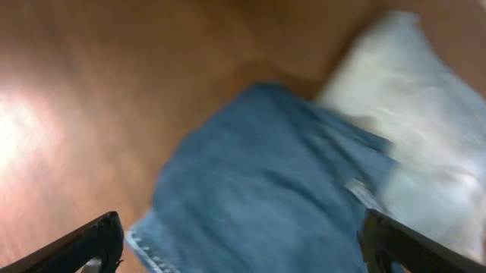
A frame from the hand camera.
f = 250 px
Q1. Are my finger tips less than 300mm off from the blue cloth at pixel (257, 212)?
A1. Yes

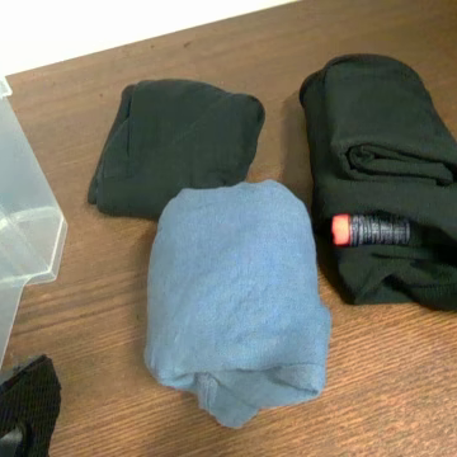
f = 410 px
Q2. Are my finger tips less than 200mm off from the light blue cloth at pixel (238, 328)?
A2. Yes

